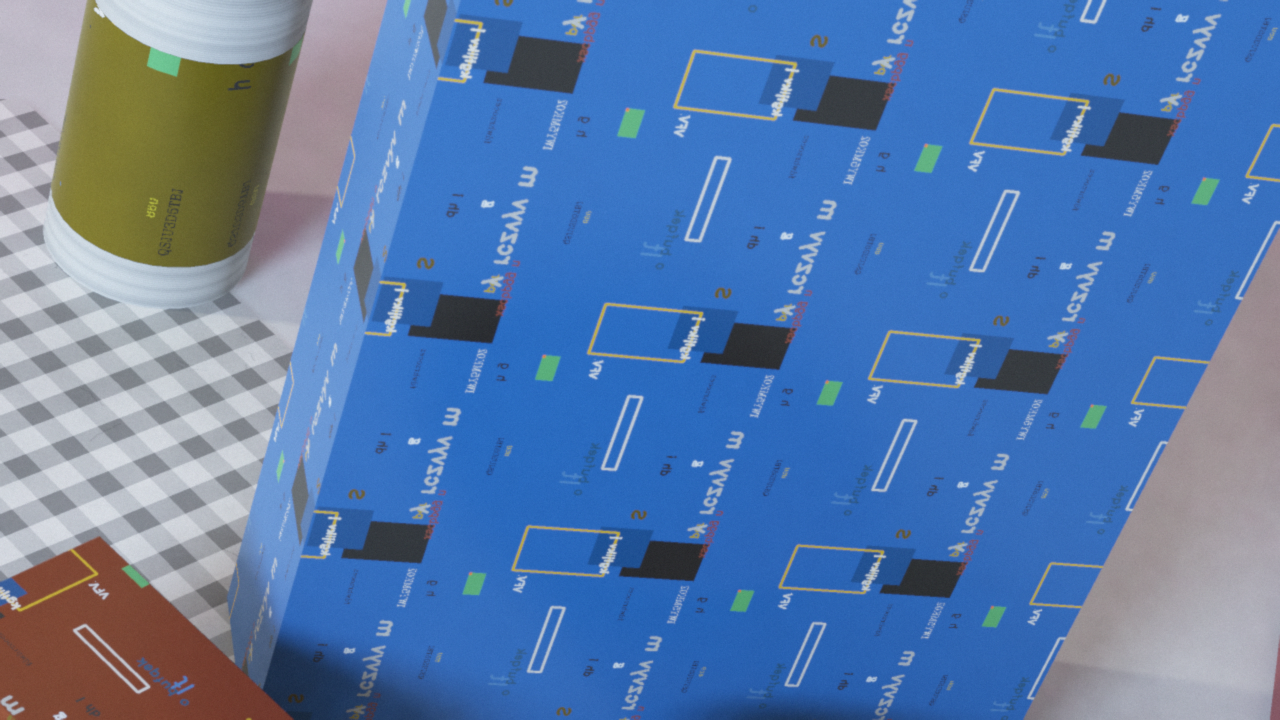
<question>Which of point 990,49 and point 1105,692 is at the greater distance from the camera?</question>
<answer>point 1105,692</answer>
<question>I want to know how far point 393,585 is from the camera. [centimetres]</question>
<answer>roughly 66.7 cm</answer>
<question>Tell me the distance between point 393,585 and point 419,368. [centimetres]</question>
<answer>roughly 6.6 cm</answer>
